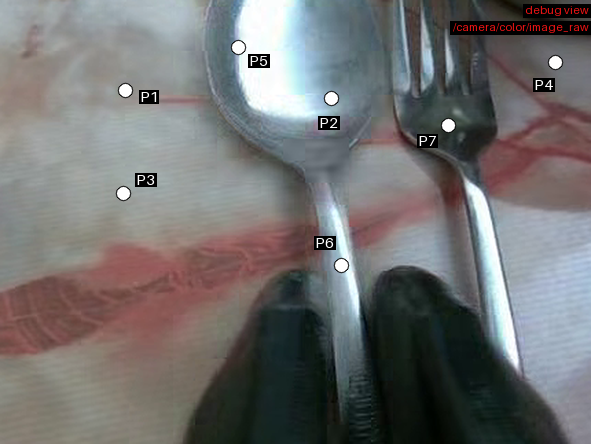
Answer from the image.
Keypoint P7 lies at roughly 12.8 cm from the camera.
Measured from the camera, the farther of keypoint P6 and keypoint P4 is keypoint P4.
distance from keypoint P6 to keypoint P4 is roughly 8.1 cm
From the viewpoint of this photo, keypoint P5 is 13.7 cm away.
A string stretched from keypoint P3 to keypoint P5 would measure 4.5 cm.
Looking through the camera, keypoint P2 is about 13.2 cm away.
